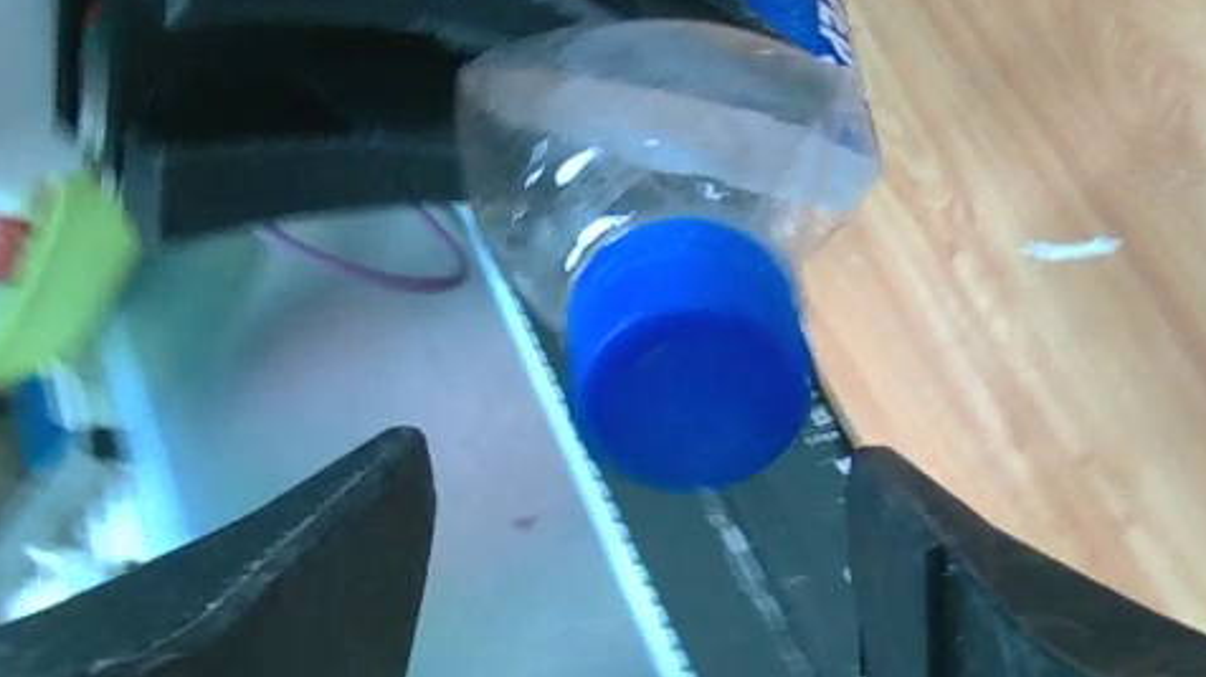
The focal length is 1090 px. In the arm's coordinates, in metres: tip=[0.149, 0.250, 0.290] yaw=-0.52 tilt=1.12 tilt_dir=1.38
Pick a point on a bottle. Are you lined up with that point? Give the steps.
Bottle: at (670, 161)
Spot straight below the gripper: (1120, 470)
Offset right in the picture ≈ 0.004 m
Offset up in the picture ≈ 0.041 m
Picture right, in the arm's axes = (cos(yaw), sin(yaw)) = (cos(-0.52), sin(-0.52)) = (0.868, -0.497)
Picture up, in the arm's axes = (-sin(yaw), cos(yaw)) = (0.497, 0.868)
Move = offset right × picture right + offset up × picture up = 0.004 × (0.868, -0.497) + 0.041 × (0.497, 0.868) = (0.024, 0.034) m
New position = tip + move = (0.149, 0.250) + (0.024, 0.034) = (0.173, 0.284) m
Length of the move = √(0.024² + 0.034²) = 0.042 m
Lined up (within 0.02 m)? 0.042 ≥ 0.02, so no
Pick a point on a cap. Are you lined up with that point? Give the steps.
Cap: at (685, 313)
Spot straight below the gripper: (1120, 470)
Offset right in the picture ≈ 0.022 m, ignoring height (the point only appears left of the landing spot because of the viewpoint)
Offset up in the picture ≈ 0.015 m
Picture right, in the arm's axes = (cos(yaw), sin(yaw)) = (cos(-0.52), sin(-0.52)) = (0.868, -0.497)
Picture up, in the arm's axes = (-sin(yaw), cos(yaw)) = (0.497, 0.868)
Move = offset right × picture right + offset up × picture up = 0.022 × (0.868, -0.497) + 0.015 × (0.497, 0.868) = (0.027, 0.002) m
New position = tip + move = (0.149, 0.250) + (0.027, 0.002) = (0.176, 0.252) m
Length of the move = √(0.027² + 0.002²) = 0.027 m
Lined up (within 0.02 m)? 0.027 ≥ 0.02, so no
